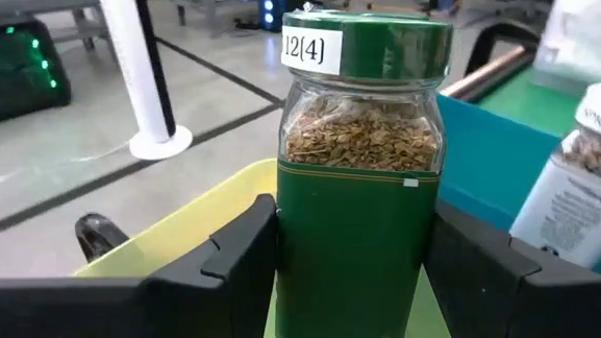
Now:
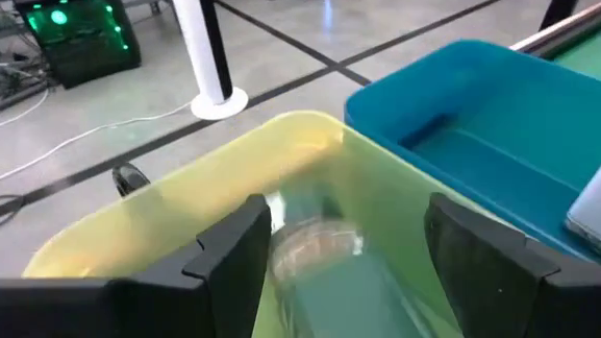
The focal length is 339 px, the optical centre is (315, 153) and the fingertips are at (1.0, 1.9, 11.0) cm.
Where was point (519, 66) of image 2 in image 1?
[451, 110]
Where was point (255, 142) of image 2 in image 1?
[226, 193]
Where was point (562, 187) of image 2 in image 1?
[501, 213]
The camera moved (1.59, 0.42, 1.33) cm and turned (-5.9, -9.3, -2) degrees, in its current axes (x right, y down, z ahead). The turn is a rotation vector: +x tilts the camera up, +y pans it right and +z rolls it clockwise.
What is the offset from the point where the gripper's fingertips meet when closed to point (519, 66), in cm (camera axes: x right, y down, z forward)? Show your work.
Match in image 1: (451, 110)
Lens distortion: small, but there's too little parallax to triangulate reliably
Estimated depth ≈ 21.0 cm
Right of the camera ≈ 12.8 cm
Down from the camera ≈ -5.5 cm
Offset = (right, down, depth) - fingertips = (12.8, -5.5, 21.0) - (1.0, 1.9, 11.0) = (11.8, -7.4, 10.0) cm
Is that point where the fingertips would close? no
